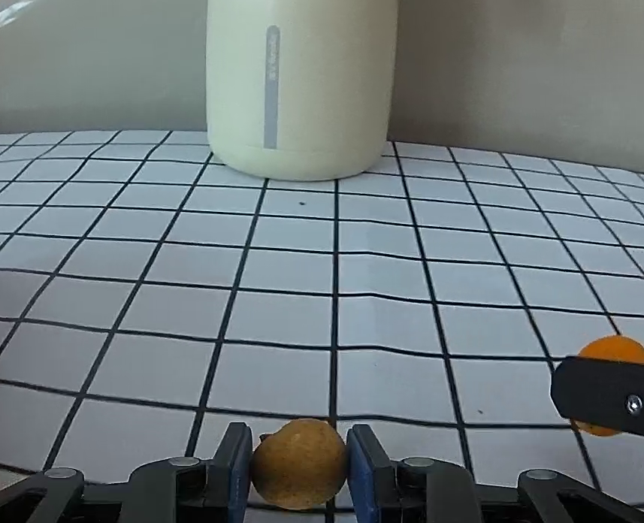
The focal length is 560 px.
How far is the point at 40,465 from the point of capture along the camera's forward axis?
0.16m

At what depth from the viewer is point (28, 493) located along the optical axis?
7.9 cm

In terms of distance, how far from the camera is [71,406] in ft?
0.62

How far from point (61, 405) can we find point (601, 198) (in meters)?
0.40

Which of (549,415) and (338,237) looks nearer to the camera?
(549,415)

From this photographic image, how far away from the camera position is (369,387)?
0.21 m

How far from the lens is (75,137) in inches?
17.73

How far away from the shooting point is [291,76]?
1.105 feet

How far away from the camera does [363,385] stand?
210 mm

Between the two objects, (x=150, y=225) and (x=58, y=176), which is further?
(x=58, y=176)

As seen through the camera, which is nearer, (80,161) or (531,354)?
(531,354)

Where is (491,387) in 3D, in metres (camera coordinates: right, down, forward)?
(0.068, 0.049, 0.213)

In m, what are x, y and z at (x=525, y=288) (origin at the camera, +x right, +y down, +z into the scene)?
(0.106, 0.013, 0.280)

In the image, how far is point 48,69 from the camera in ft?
1.55

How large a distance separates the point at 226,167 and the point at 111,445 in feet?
0.85

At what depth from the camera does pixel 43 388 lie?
193 mm

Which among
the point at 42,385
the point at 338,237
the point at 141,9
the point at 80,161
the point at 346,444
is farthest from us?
the point at 141,9

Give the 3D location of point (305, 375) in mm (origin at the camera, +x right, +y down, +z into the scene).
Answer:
(-6, 44, 214)

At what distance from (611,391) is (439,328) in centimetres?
11.4

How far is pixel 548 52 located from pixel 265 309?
0.37 m

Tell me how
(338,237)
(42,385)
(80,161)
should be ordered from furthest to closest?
1. (80,161)
2. (338,237)
3. (42,385)

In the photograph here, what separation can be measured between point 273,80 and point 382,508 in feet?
0.96

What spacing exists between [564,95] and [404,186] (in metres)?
0.22
